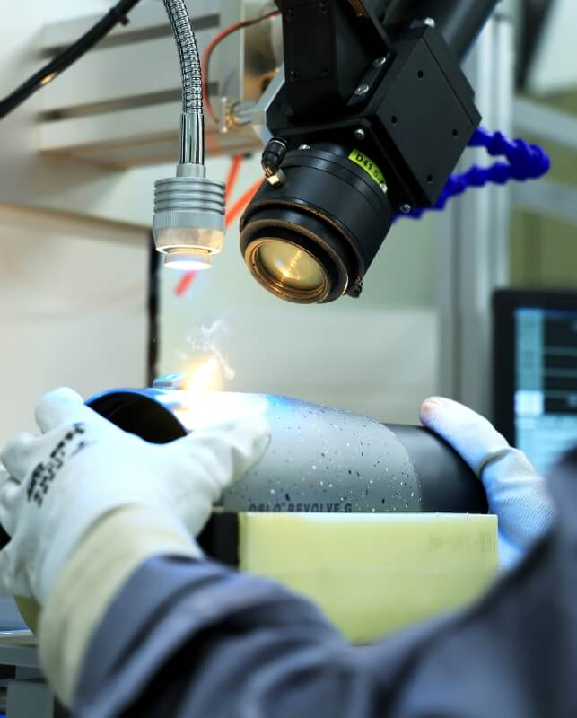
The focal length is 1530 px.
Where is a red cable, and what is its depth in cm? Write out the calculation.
Location: (211, 50)
Edge pixels: (205, 108), (275, 10)
Span in pixels = sqrt((275 - 205)**2 + (108 - 10)**2) = 120 px
True span ~ 9.6 cm
Distance = focal length * true span / span in pixels = 1530 * 9.6 / 120 = 122.4 cm
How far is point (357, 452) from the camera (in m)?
0.946
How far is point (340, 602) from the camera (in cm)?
86.4
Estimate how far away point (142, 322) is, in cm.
149.4
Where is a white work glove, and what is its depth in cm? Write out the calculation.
Location: (496, 476)
Edge pixels: (437, 397), (537, 538)
Span in pixels = sqrt((537 - 437)**2 + (538 - 397)**2) = 173 px
True span ~ 11.9 cm
Distance = focal length * true span / span in pixels = 1530 * 11.9 / 173 = 105.2 cm
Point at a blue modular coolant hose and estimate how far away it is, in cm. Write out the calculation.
Location: (497, 172)
Edge pixels: (395, 217), (540, 147)
Span in pixels = sqrt((540 - 395)**2 + (217 - 147)**2) = 161 px
True span ~ 12.8 cm
Distance = focal length * true span / span in pixels = 1530 * 12.8 / 161 = 121.6 cm
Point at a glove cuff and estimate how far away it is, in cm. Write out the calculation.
Location: (100, 585)
Edge pixels: (42, 666), (157, 510)
Span in pixels = sqrt((157 - 42)**2 + (666 - 510)**2) = 194 px
True span ~ 9.6 cm
Distance = focal length * true span / span in pixels = 1530 * 9.6 / 194 = 75.7 cm
